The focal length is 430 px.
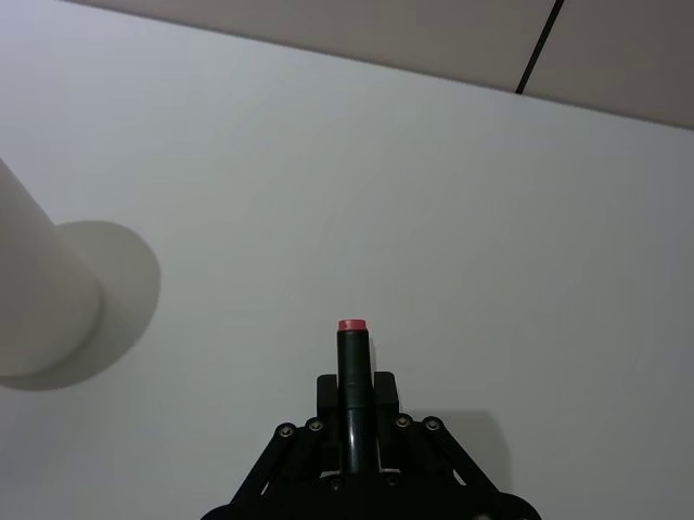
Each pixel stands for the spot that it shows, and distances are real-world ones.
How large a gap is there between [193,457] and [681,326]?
9.87 inches

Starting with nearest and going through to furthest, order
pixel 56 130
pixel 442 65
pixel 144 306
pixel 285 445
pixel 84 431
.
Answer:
pixel 285 445 → pixel 84 431 → pixel 144 306 → pixel 56 130 → pixel 442 65

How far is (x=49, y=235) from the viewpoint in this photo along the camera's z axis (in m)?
0.166

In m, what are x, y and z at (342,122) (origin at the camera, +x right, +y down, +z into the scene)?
(-0.001, -0.091, 0.282)

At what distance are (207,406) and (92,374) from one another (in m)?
0.058

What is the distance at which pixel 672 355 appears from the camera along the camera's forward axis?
8.43 inches

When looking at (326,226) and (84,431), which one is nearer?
(84,431)

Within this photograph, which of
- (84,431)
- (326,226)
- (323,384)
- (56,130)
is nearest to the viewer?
(323,384)

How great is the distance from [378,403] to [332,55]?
0.263 meters

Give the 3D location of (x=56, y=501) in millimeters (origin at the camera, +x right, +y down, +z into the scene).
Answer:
(-119, 100, 175)

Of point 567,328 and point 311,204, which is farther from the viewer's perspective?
point 311,204

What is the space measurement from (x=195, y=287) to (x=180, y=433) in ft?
0.237

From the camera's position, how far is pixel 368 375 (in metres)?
0.156

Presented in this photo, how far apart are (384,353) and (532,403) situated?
74 mm

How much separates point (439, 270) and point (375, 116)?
0.390ft

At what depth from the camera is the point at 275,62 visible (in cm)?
30.8

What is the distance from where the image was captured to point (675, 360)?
21.3cm

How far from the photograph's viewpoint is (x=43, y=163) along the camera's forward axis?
0.858 feet

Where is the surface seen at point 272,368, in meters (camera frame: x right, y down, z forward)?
(-0.034, 0.052, 0.204)

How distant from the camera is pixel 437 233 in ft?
0.801

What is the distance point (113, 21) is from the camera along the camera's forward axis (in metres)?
0.324

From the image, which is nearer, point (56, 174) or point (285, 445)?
point (285, 445)

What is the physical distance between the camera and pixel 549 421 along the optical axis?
0.197 metres
